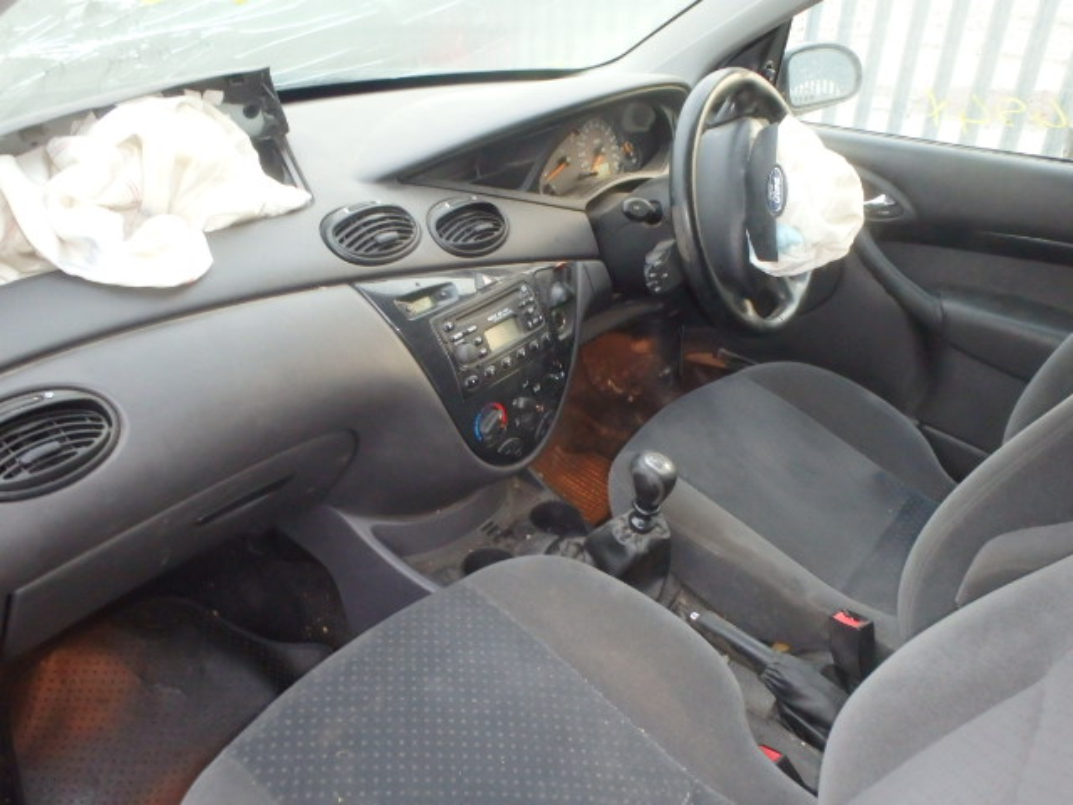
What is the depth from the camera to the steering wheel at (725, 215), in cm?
126.2
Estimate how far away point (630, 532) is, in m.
1.078
